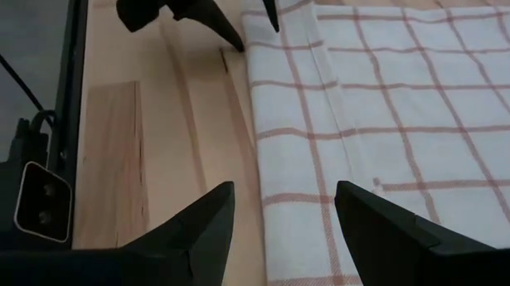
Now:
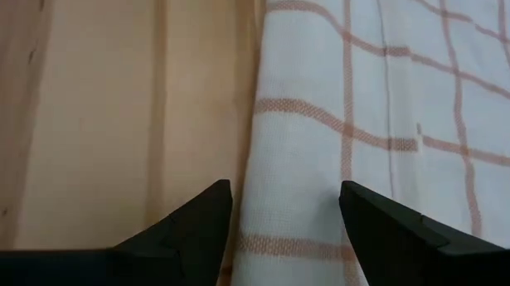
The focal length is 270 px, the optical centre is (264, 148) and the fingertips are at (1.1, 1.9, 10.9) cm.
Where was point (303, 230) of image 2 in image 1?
[303, 271]
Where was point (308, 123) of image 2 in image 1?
[293, 205]
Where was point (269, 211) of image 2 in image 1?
[281, 262]
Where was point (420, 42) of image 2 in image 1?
[367, 117]
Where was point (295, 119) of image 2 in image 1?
[285, 206]
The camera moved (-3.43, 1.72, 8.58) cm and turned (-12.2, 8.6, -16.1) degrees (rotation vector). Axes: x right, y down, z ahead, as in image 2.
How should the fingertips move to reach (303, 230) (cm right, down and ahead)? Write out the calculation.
Same point in image 1: (303, 271)
Lens distortion: small
Corrected for the turn = (303, 271) rotated by (12.2, -8.6, 16.1) degrees = (236, 207)
Disparity in x = 236 - 303 = -67 px
Pixels from centre = 236 - 264 = -28 px
Depth = (focal length · move right - pixels from centre · move ahead) / disparity = (270 · (-3.43) - (-28) · 8.58) / (-67) = (-926.1 - (-240.24)) / (-67) = -685.86 / (-67) = 10.2 cm
Right of the camera = (x - centre x) · depth / focal length = (303 - 264) · 10.2 / 270 = 1.5 cm
Down from the camera = (y - centre y) · depth / focal length = (230 - 148) · 10.2 / 270 = 3.1 cm
From the fingertips = (right, down, depth) - fingertips = (1.5, 3.1, 10.2) - (1.1, 1.9, 10.9) = (0.4, 1.2, -0.7) cm
Between the fingers? yes
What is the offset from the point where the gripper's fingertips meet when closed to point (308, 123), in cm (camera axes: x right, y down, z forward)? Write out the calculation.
Same point in image 1: (293, 205)
Lens distortion: small
Corrected for the turn = (293, 205) rotated by (12.2, -8.6, 16.1) degrees = (244, 147)
Disparity in x = 244 - 308 = -64 px
Pixels from centre = 244 - 264 = -20 px
Depth = (focal length · move right - pixels from centre · move ahead) / disparity = (270 · (-3.43) - (-20) · 8.58) / (-64) = (-926.1 - (-171.6)) / (-64) = -754.5 / (-64) = 11.8 cm
Right of the camera = (x - centre x) · depth / focal length = (308 - 264) · 11.8 / 270 = 1.9 cm
Down from the camera = (y - centre y) · depth / focal length = (123 - 148) · 11.8 / 270 = -1.1 cm
From the fingertips = (right, down, depth) - fingertips = (1.9, -1.1, 11.8) - (1.1, 1.9, 10.9) = (0.8, -3.0, 0.9) cm
Between the fingers? no
